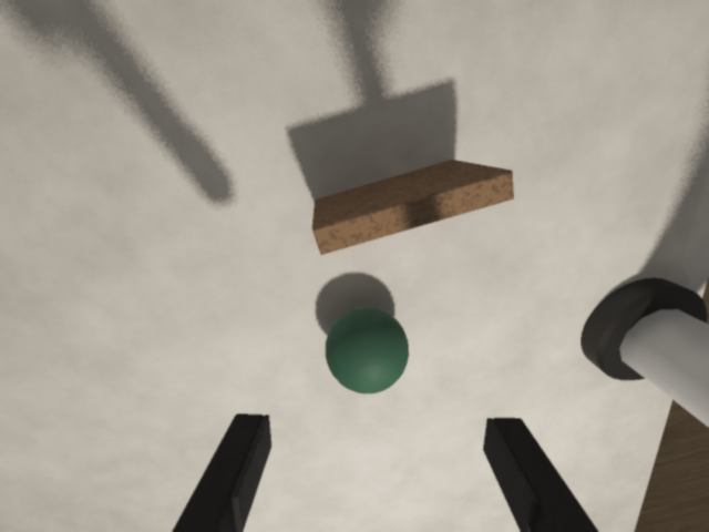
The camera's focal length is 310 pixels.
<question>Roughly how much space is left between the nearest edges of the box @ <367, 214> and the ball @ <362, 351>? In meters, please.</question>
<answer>0.059</answer>
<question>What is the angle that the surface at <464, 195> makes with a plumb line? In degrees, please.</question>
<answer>90</answer>
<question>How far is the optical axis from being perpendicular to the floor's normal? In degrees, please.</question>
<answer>66</answer>
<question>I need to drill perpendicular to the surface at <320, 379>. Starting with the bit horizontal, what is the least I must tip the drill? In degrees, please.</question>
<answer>90</answer>
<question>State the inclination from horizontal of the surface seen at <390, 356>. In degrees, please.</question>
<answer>35</answer>
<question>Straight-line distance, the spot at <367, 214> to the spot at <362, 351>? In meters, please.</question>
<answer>0.087</answer>
